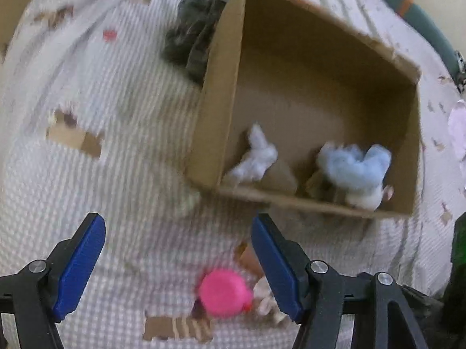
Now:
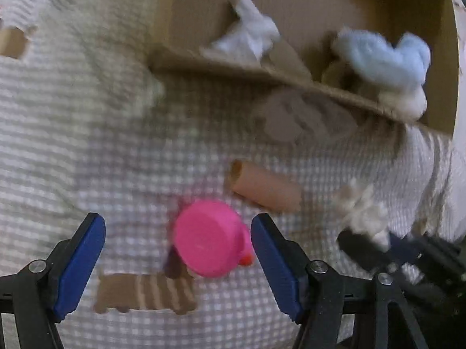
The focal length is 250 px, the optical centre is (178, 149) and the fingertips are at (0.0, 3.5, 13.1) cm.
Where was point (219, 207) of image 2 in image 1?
[230, 274]
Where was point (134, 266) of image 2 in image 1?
[171, 310]
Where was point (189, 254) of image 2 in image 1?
[209, 300]
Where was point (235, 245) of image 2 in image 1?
[240, 296]
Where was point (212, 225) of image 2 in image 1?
[226, 283]
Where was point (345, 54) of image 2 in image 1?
[324, 167]
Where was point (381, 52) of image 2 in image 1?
[349, 166]
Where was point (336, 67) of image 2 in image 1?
[318, 175]
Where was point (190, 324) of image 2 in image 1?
out of view
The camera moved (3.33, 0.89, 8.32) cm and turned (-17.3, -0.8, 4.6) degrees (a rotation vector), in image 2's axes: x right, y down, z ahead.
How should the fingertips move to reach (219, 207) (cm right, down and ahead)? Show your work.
In image 1: (230, 274)
Lens distortion: too large to triangulate
Depth ≈ 13.6 cm
Right of the camera ≈ 2.3 cm
Down from the camera ≈ 3.3 cm
Offset = (right, down, depth) - fingertips = (2.3, 3.3, 13.6) - (0.0, 3.5, 13.1) = (2.3, -0.2, 0.5) cm
Would closing now pinch that exact spot? maybe
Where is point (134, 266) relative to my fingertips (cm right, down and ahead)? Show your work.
In image 1: (171, 310)
Lens distortion: too large to triangulate
Depth ≈ 14.0 cm
Right of the camera ≈ -2.7 cm
Down from the camera ≈ 7.2 cm
Offset = (right, down, depth) - fingertips = (-2.7, 7.2, 14.0) - (0.0, 3.5, 13.1) = (-2.7, 3.7, 0.9) cm
Would closing now pinch that exact spot? no
